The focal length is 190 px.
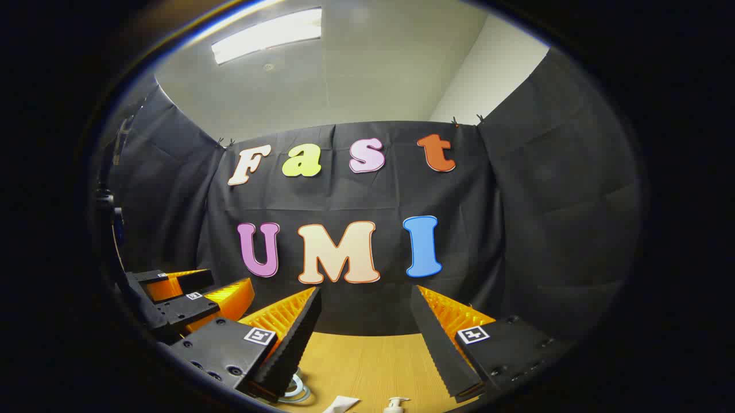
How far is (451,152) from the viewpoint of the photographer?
3.143 feet

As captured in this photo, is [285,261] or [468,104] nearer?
[285,261]

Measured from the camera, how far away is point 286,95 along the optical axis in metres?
1.875

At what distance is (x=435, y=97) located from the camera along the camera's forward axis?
196.4 cm

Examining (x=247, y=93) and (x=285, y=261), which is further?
(x=247, y=93)

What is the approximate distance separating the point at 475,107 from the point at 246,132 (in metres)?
3.458

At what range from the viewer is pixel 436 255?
78.4 centimetres

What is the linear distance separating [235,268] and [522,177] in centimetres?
161.3

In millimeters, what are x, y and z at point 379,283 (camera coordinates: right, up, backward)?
(53, -363, -761)

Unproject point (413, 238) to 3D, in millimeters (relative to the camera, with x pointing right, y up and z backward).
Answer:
(209, -141, -815)

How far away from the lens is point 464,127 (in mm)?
1022

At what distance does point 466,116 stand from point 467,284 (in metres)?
1.692

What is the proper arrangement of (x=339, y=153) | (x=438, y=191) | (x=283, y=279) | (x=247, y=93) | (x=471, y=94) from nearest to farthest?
(x=283, y=279) < (x=438, y=191) < (x=339, y=153) < (x=471, y=94) < (x=247, y=93)

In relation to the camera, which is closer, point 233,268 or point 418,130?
point 233,268

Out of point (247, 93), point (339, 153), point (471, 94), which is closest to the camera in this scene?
point (339, 153)

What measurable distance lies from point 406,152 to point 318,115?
6.932ft

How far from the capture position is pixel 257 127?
2.428 m

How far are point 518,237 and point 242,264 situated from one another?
144.5 centimetres

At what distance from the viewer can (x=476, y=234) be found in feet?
2.588

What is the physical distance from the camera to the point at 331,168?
963mm

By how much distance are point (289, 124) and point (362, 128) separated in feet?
7.021

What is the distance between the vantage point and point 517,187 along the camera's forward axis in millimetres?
709

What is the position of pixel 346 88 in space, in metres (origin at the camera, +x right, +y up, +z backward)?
(-0.270, 1.810, -1.869)
